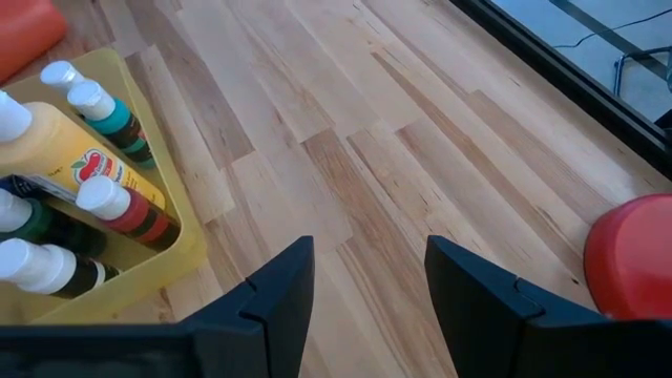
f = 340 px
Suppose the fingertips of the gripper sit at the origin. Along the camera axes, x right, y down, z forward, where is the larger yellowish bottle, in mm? [-200, -42, 110]
